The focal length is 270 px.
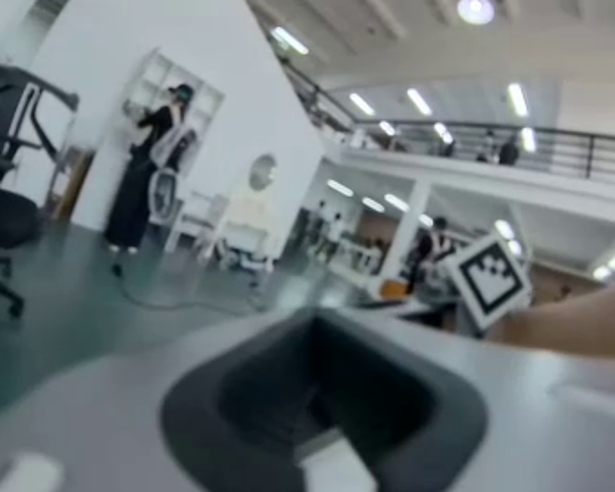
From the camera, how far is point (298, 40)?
6373 mm

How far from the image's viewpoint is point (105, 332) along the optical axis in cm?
125.5

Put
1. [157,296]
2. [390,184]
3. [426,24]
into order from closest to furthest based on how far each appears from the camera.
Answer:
[157,296] → [426,24] → [390,184]

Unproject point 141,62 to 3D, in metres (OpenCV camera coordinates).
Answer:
(-1.774, -1.813, 2.118)

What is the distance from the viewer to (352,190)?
8523 millimetres

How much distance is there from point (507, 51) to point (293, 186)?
487.1 cm

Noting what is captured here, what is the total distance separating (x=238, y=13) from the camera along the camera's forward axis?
2.46m

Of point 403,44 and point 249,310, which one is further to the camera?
point 403,44

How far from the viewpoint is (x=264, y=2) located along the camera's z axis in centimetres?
529.3

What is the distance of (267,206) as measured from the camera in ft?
12.30

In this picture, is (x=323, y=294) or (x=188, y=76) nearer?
(x=188, y=76)

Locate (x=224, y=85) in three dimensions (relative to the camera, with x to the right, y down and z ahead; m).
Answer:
(-1.004, -1.847, 2.727)

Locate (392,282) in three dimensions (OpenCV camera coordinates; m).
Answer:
(1.282, 0.579, 4.141)

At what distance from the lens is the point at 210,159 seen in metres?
2.96

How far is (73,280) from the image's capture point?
1426 millimetres

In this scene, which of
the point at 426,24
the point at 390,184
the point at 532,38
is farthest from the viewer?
the point at 390,184

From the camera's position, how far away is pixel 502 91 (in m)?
5.00

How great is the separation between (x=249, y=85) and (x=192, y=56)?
799 millimetres

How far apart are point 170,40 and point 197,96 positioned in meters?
0.71

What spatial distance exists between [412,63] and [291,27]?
3774 millimetres

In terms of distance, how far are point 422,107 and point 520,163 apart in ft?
13.09

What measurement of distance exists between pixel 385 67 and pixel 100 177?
6.56m

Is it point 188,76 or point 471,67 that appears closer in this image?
point 188,76
